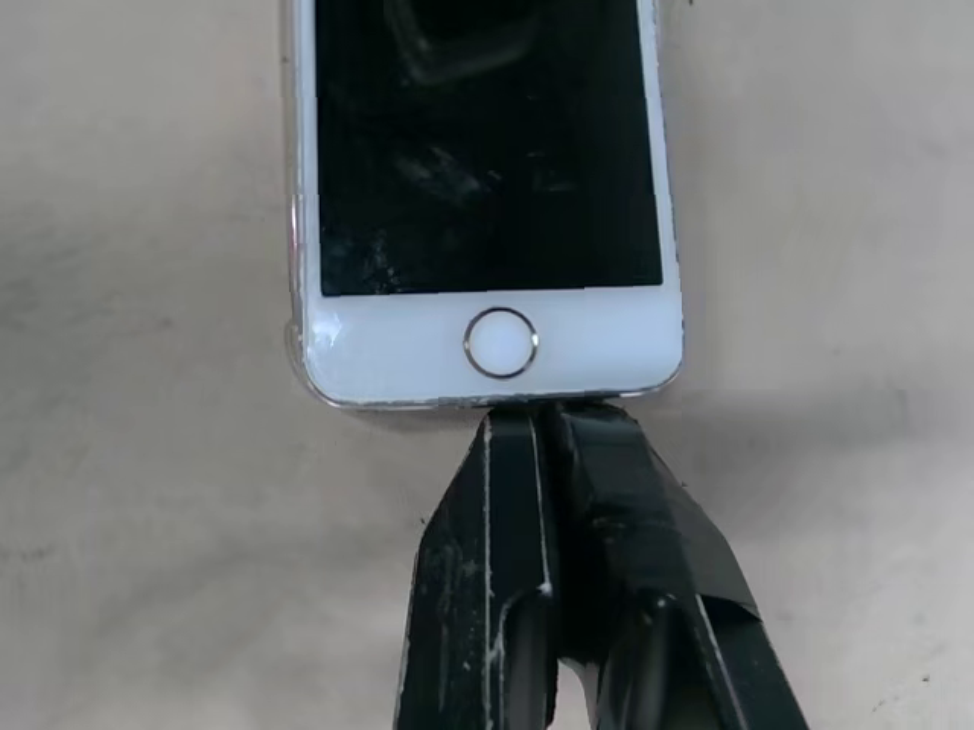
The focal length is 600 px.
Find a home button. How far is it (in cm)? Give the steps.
Location: (501, 342)
Edges: (475, 317), (526, 369)
Apparent size = √((526 − 475)² + (369 − 317)²) = 73 px
Actual size ≈ 1.1 cm
Distance = focal length × actual size / apparent size = 600 × 1.1 / 73 = 9.0 cm
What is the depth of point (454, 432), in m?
0.100
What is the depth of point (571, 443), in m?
0.080
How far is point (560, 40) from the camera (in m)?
0.092
